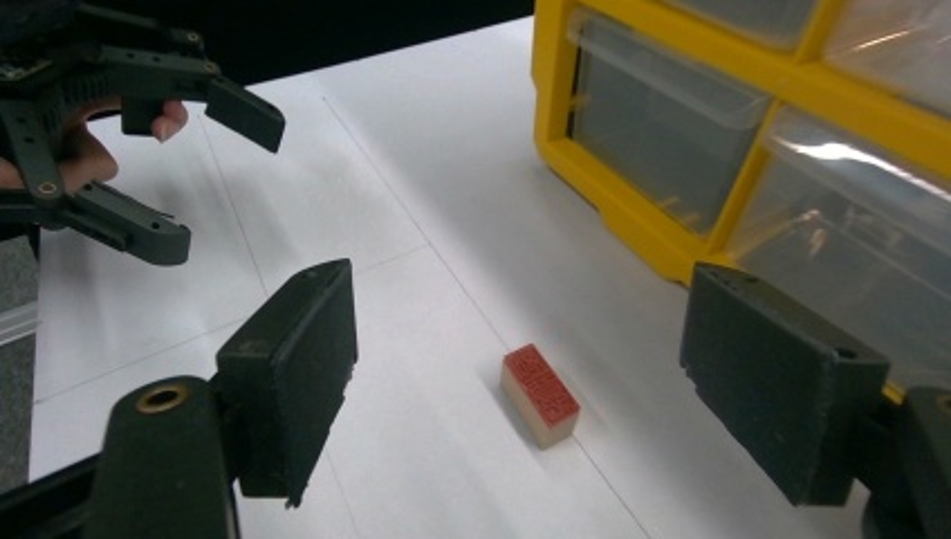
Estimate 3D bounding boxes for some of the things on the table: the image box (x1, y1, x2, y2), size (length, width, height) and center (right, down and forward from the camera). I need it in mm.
1. red wooden block: [502, 344, 581, 449], [37, 18, 24], [26, 56, 204] mm

